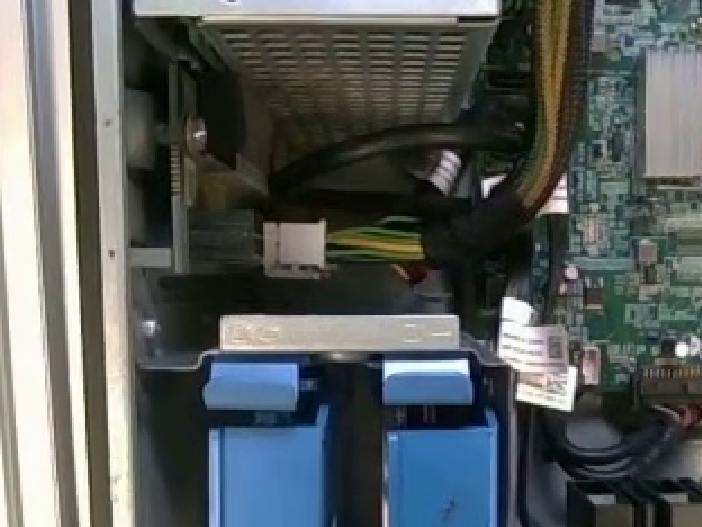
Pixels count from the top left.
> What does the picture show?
The inside of a computer or server chassis, with a perforated metal box, bundled cables, a green circuit board and two blue plastic parts.
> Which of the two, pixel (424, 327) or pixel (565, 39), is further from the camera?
pixel (565, 39)
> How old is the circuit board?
Can't tell from the photo.
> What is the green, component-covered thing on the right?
A circuit board.
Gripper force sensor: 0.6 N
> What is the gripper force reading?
0.6 N
